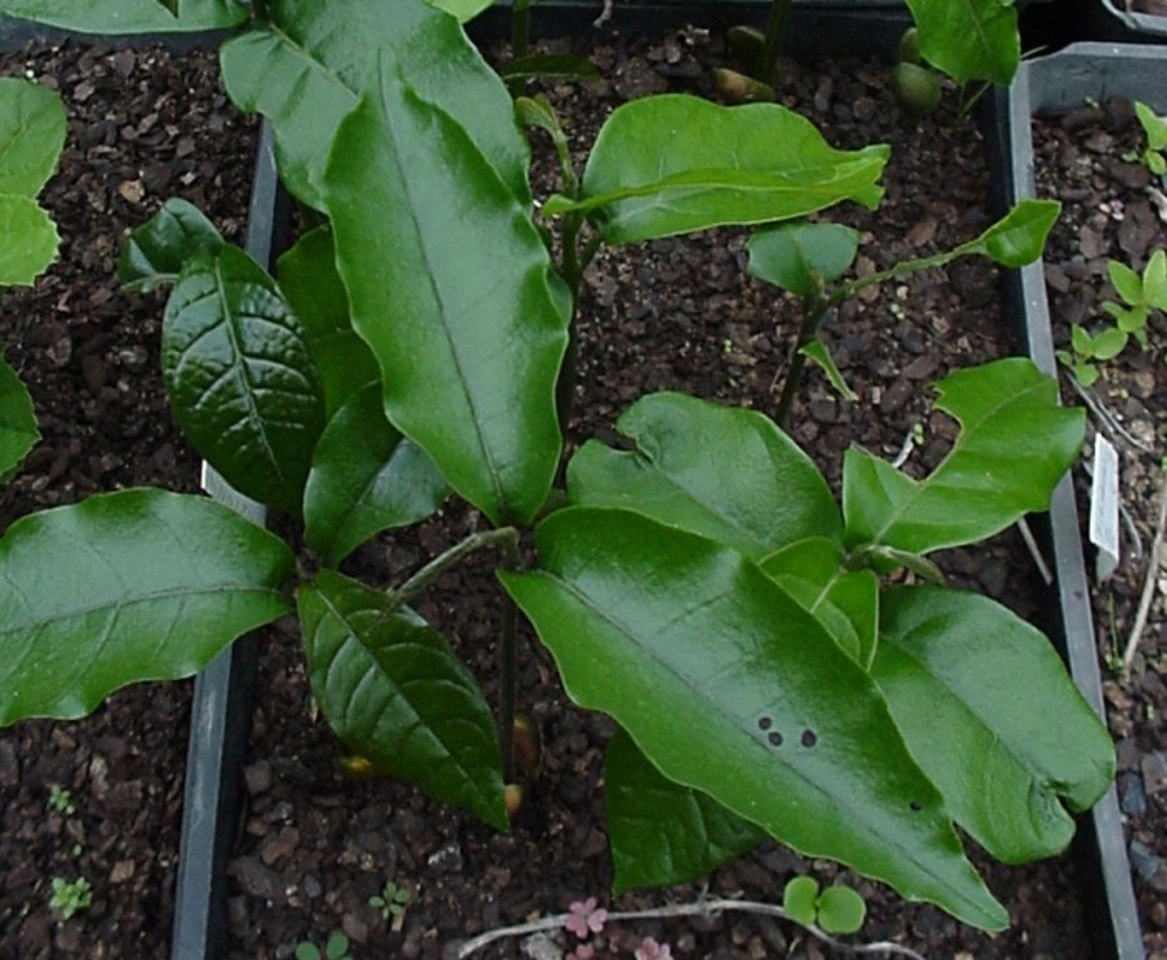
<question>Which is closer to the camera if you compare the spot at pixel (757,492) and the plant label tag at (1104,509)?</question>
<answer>The spot at pixel (757,492).</answer>
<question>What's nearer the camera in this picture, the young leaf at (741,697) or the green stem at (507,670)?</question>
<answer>The young leaf.</answer>
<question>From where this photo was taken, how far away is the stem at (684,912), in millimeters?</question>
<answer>588 mm.</answer>
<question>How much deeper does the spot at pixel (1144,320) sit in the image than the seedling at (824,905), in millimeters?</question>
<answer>125 mm.</answer>
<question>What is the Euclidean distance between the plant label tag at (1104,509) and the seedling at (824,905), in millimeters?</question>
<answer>159 mm.</answer>
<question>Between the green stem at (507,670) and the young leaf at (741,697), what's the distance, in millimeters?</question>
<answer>106 mm.</answer>
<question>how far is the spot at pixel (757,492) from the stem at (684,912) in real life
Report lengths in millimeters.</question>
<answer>139 mm.</answer>
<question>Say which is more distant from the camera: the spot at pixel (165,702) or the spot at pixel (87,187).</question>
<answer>The spot at pixel (87,187).</answer>
